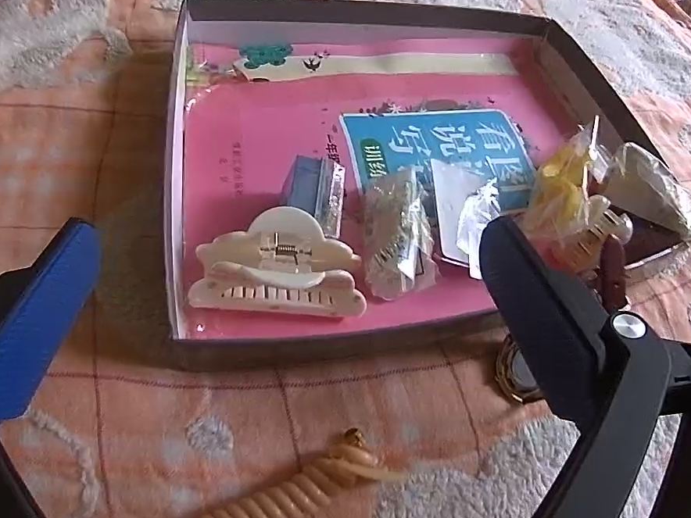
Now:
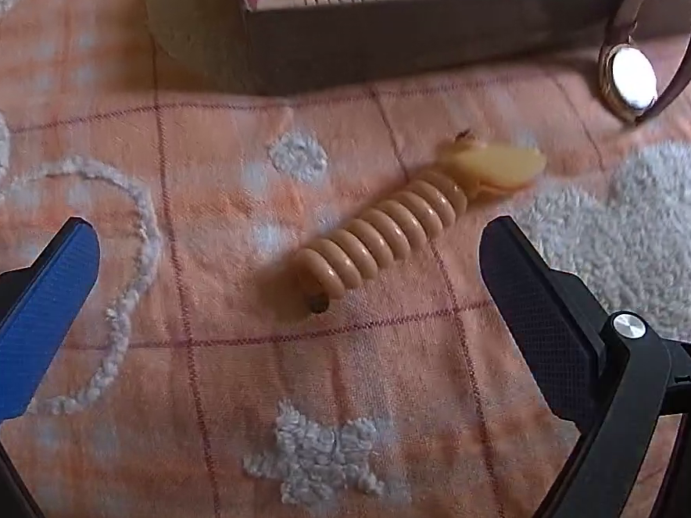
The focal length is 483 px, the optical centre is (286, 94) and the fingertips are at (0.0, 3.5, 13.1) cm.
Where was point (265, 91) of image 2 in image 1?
[189, 368]
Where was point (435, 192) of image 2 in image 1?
[313, 487]
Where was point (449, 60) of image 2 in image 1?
[357, 351]
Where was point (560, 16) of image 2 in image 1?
[467, 321]
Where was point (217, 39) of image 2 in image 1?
[151, 310]
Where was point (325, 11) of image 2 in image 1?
[241, 343]
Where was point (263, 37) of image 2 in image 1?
[188, 348]
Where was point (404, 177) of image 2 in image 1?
[296, 463]
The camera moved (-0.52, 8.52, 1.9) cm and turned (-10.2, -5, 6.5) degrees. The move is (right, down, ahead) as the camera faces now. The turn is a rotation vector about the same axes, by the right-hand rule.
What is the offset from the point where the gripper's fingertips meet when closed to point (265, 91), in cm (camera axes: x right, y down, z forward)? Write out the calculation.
In image 1: (189, 368)
Lens distortion: too large to triangulate
Estimated depth ≈ 17.0 cm
Right of the camera = (x - centre x) · depth / focal length = (265 - 286) · 17.0 / 483 = -0.7 cm
Down from the camera = (y - centre y) · depth / focal length = (91 - 94) · 17.0 / 483 = -0.1 cm
Offset = (right, down, depth) - fingertips = (-0.7, -0.1, 17.0) - (0.0, 3.5, 13.1) = (-0.7, -3.6, 3.9) cm
Between the fingers? no
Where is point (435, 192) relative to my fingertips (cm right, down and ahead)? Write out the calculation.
In image 1: (313, 487)
Lens distortion: too large to triangulate
Estimated depth ≈ 13.2 cm
Right of the camera ≈ 4.3 cm
Down from the camera ≈ 2.8 cm
Offset = (right, down, depth) - fingertips = (4.3, 2.8, 13.2) - (0.0, 3.5, 13.1) = (4.3, -0.7, 0.1) cm
Between the fingers? maybe
